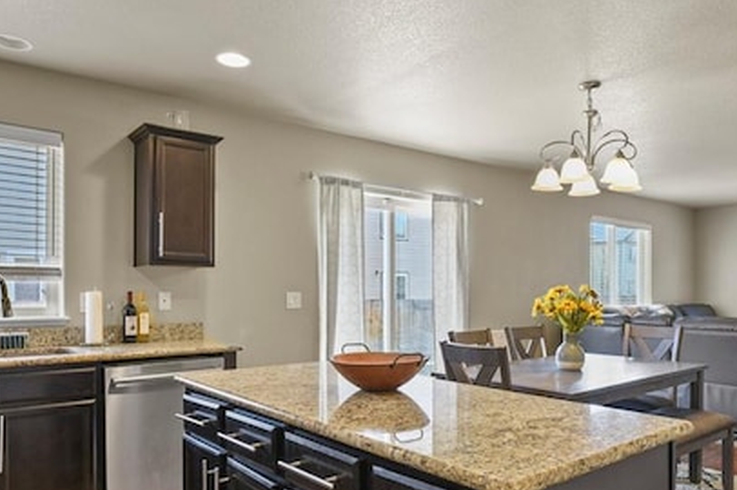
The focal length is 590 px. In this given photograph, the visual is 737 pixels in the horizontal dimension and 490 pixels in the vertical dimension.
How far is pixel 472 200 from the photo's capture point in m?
5.79

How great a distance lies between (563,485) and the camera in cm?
115

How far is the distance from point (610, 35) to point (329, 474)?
2.56m

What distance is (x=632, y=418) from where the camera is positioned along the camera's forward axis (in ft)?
4.92

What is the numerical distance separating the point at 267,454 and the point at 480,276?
437cm

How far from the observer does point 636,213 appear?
7.83m

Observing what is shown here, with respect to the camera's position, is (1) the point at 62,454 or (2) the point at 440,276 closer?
(1) the point at 62,454

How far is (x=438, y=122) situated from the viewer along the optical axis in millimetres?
4540

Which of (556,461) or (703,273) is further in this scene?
(703,273)

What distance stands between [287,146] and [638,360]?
2.94 m

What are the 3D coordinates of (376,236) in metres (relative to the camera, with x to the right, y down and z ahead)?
(0.08, -0.06, 5.12)

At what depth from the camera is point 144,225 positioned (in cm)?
368

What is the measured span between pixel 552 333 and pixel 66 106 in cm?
500

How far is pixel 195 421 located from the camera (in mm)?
2128

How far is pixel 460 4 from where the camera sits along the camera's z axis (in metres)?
2.71

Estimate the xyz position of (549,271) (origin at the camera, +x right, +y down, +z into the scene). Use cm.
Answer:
(202, 30, 652)

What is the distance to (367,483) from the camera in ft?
4.43

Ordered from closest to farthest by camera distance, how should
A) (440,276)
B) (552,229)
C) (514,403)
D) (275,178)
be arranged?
1. (514,403)
2. (275,178)
3. (440,276)
4. (552,229)

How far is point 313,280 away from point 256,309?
52 centimetres

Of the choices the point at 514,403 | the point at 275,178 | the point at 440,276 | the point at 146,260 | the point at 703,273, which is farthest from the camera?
the point at 703,273

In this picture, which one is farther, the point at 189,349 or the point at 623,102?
the point at 623,102

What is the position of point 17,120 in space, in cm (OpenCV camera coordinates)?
(-194, -68, 348)

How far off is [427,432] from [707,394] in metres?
4.49
